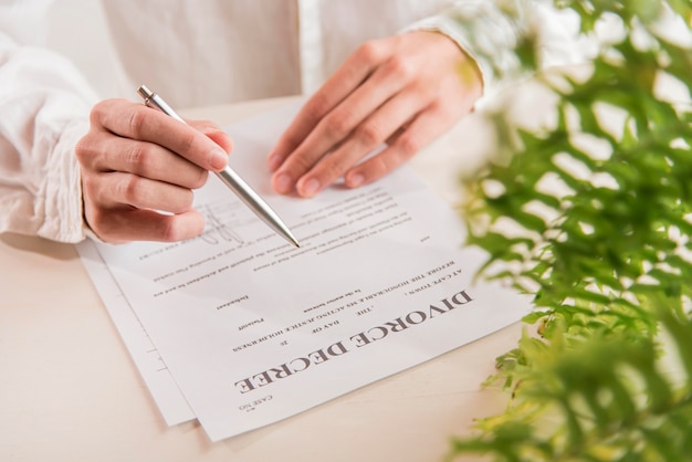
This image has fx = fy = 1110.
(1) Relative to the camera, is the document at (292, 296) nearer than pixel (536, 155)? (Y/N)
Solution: N.
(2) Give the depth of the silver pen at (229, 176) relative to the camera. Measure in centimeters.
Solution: 61.2 cm or so.
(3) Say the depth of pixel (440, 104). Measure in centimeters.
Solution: Roughly 73.2 cm.
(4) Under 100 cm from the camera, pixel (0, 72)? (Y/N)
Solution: Y.
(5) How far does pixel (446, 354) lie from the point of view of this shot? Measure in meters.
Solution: Depth: 0.580 m.
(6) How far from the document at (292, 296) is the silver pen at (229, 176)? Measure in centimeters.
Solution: Looks like 7.5 cm.
